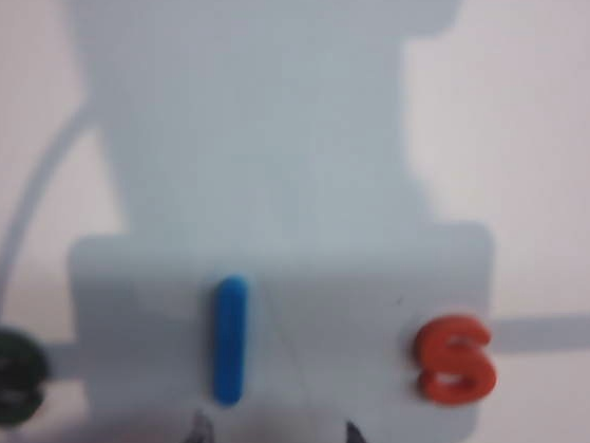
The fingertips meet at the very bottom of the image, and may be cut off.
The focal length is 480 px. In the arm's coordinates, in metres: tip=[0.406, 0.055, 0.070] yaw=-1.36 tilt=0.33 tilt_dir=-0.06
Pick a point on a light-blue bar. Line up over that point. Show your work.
Light-blue bar: at (228, 336)
Where the gripper would land: (279, 358)
Error right in the picture ≈ -0.012 m
Error up in the picture ≈ 0.009 m
Picture right, in the arm's axes = (cos(yaw), sin(yaw)) = (cos(-1.36), sin(-1.36)) = (0.209, -0.978)
Picture up, in the arm's axes = (-sin(yaw), cos(yaw)) = (0.978, 0.209)
Move = error right · picture right + error up · picture up = -0.012 · (0.209, -0.978) + 0.009 · (0.978, 0.209) = (0.006, 0.014) m
New position = tip + move = (0.406, 0.055) + (0.006, 0.014) = (0.412, 0.069) m
Distance to move = √(0.006² + 0.014²) = 0.015 m
Already lined up (within 0.02 m)? 0.015 < 0.02, so yes
